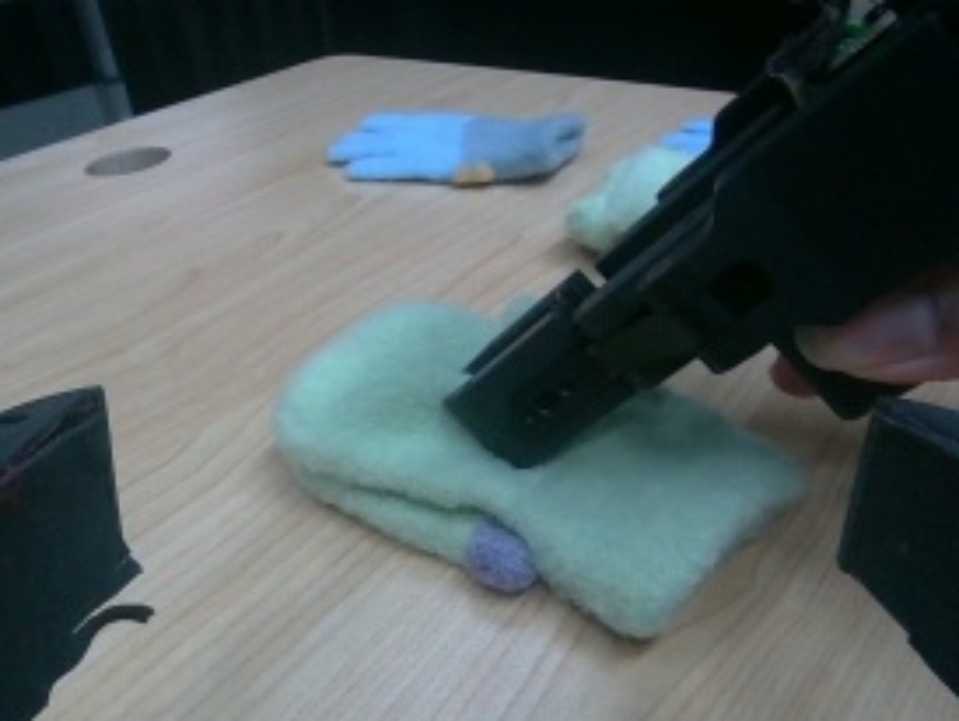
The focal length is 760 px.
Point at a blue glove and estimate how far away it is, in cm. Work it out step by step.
Position in the image: (456, 148)
Opposite edges: (330, 148), (579, 148)
Span in pixels = 579 - 330 = 249 px
Real span ≈ 12.9 cm
Depth = focal length * real span / span in pixels = 760 * 12.9 / 249 = 39.4 cm
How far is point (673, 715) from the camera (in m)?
0.137
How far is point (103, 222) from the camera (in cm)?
36.8
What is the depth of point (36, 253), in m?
0.343
